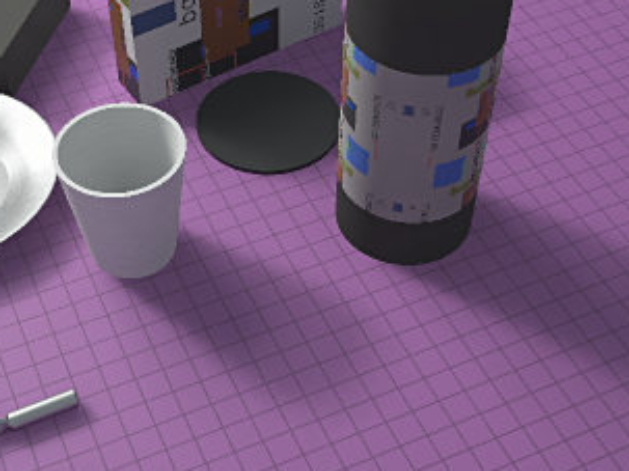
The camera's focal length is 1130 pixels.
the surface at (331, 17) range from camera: 33.4 inches.
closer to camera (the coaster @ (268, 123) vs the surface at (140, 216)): The surface at (140, 216).
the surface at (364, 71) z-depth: 23.9 inches.
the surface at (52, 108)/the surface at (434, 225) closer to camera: The surface at (434, 225).
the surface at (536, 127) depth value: 31.1 inches.
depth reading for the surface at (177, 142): 26.0 inches.
